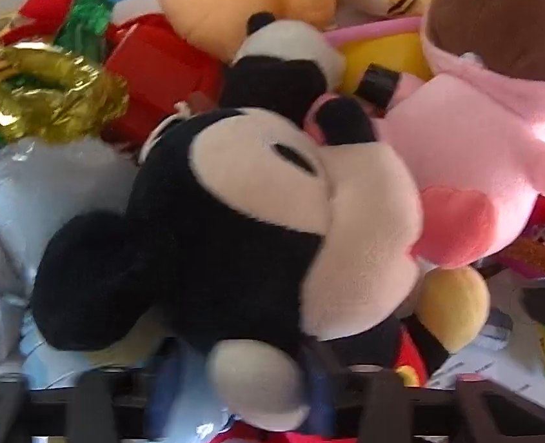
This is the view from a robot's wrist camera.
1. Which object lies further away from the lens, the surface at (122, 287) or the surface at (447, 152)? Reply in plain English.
Of the surface at (122, 287) and the surface at (447, 152), the one sitting further away is the surface at (447, 152).
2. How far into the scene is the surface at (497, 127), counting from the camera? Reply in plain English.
The z-distance from the camera to the surface at (497, 127) is 23.0 cm.
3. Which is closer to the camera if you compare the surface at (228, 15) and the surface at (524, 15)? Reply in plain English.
Between the surface at (228, 15) and the surface at (524, 15), the one closer to the camera is the surface at (524, 15).
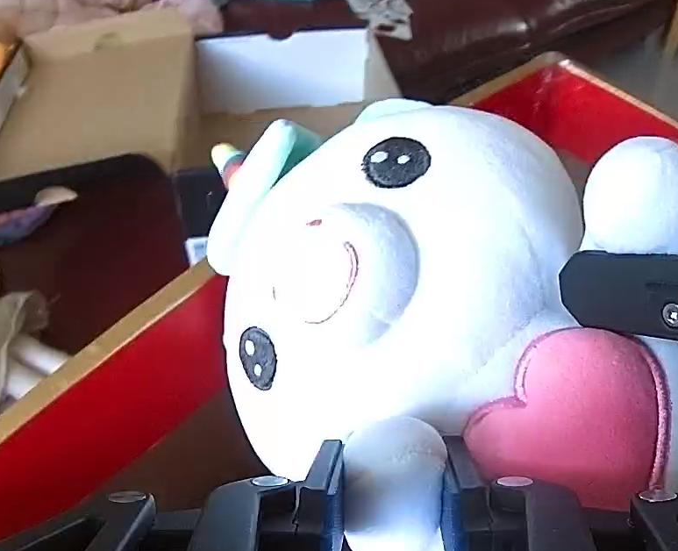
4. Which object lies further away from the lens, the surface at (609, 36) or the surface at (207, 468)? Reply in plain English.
Of the surface at (609, 36) and the surface at (207, 468), the one sitting further away is the surface at (609, 36).
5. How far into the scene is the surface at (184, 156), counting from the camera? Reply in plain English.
The z-distance from the camera to the surface at (184, 156) is 56.0 cm.
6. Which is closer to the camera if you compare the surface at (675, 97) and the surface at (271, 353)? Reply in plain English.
Between the surface at (675, 97) and the surface at (271, 353), the one closer to the camera is the surface at (271, 353).
